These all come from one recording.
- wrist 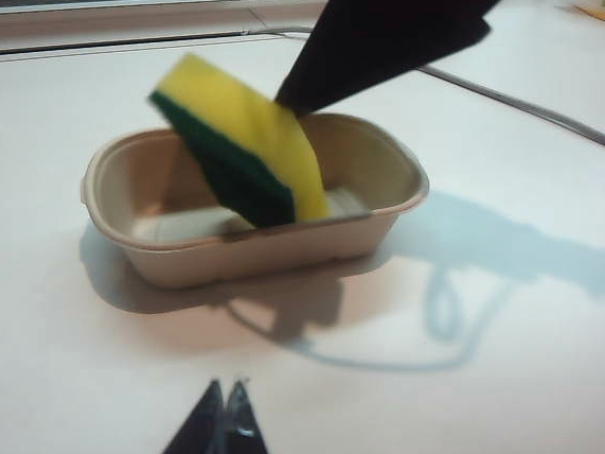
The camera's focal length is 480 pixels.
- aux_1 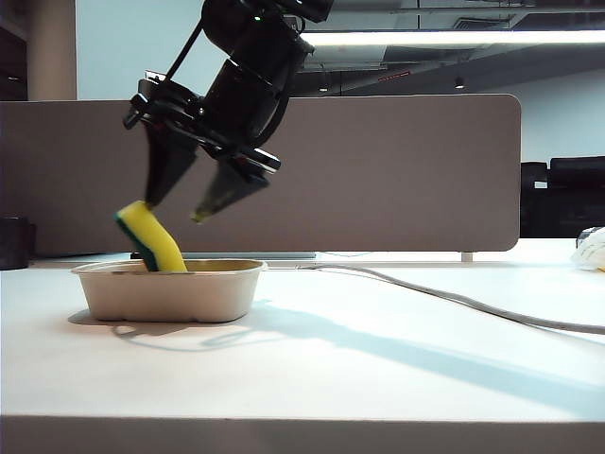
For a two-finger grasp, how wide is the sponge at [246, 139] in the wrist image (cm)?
5.2 centimeters.
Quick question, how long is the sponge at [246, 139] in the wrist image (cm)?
9.5 centimeters.
